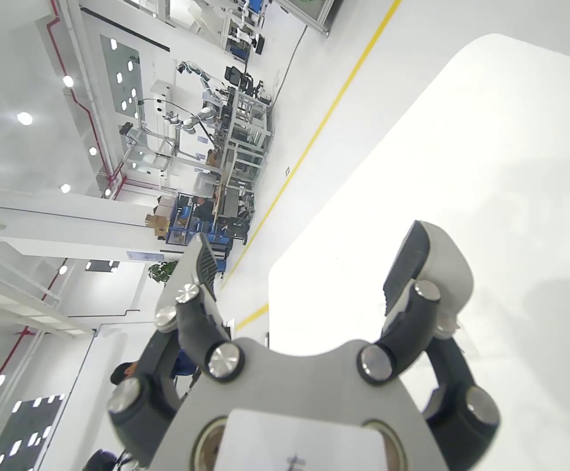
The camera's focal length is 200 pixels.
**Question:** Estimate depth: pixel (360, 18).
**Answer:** 1.866 metres

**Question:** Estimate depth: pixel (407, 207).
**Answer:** 0.375 metres

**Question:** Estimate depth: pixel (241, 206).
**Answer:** 4.456 metres

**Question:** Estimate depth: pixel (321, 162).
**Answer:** 2.090 metres

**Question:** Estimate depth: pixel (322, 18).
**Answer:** 2.310 metres

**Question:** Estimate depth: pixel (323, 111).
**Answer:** 2.223 metres

